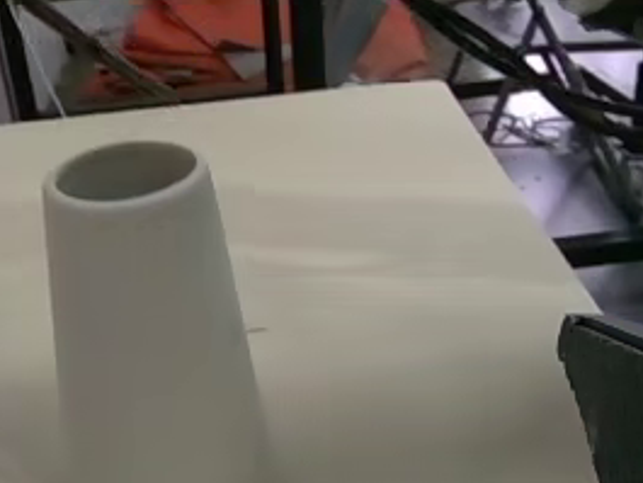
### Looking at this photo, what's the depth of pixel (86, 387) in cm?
approx. 33.1 cm

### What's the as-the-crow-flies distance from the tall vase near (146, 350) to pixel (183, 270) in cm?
approx. 3.1 cm

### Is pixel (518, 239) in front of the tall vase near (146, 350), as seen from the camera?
no

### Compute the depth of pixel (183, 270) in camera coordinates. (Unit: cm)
approx. 31.7 cm

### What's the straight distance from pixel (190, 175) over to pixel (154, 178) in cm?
approx. 2.6 cm

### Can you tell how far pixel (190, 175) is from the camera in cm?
approx. 31.5 cm

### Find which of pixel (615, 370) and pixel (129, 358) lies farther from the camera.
pixel (129, 358)

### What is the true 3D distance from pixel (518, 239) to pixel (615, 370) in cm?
approx. 48.3 cm

